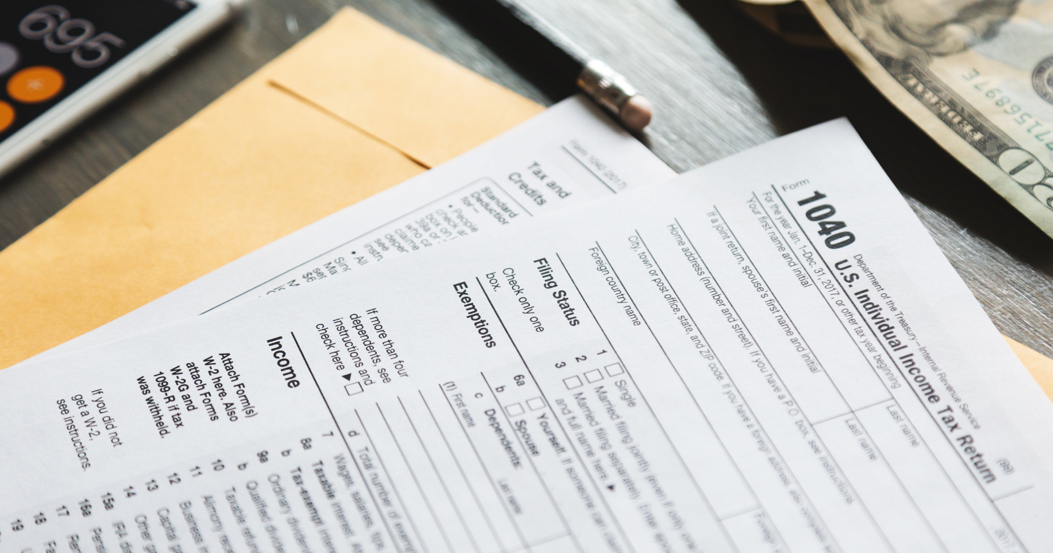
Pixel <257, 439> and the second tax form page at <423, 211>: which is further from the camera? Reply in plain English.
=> Between pixel <257, 439> and the second tax form page at <423, 211>, the one lying at greater depth is the second tax form page at <423, 211>.
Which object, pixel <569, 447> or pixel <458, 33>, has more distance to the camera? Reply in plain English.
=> Checking pixel <569, 447> against pixel <458, 33>, the farther from the camera turns out to be pixel <458, 33>.
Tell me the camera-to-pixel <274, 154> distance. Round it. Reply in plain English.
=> Relative to the camera, pixel <274, 154> sits at a depth of 18 cm.
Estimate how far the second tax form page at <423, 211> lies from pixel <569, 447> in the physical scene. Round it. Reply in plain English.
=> Straight-line distance, pixel <569, 447> to the second tax form page at <423, 211>: 6 cm.
